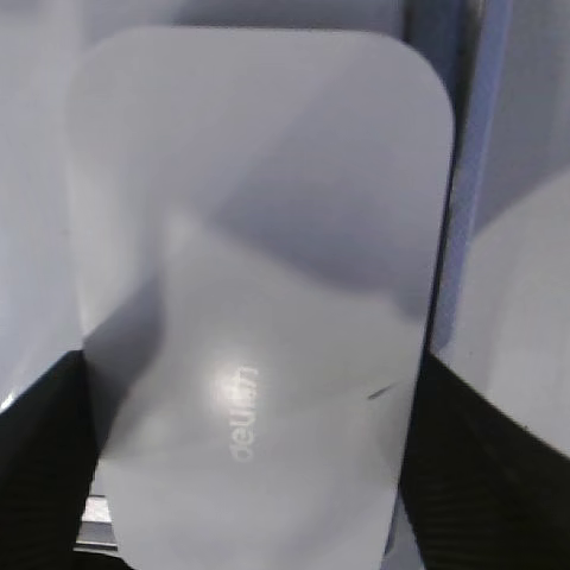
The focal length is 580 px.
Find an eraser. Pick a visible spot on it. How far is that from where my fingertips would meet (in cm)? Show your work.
Where the fingertips would meet: at (244, 385), depth ≈ 12.1 cm
Eraser: at (259, 238), depth ≈ 9.4 cm
Forward = object depth − fingertip depth = 9.4 − 12.1 = -2.7 cm
Right of the fingertips ≈ 0.3 cm
Down from the fingertips ≈ -3.0 cm
Total distance = √(forward² + right² + down²) = √((-2.7)² + 0.3² + (-3.0)²) = 4.0 cm
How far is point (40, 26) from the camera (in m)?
0.115
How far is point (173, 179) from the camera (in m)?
0.093
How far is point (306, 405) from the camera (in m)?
0.106
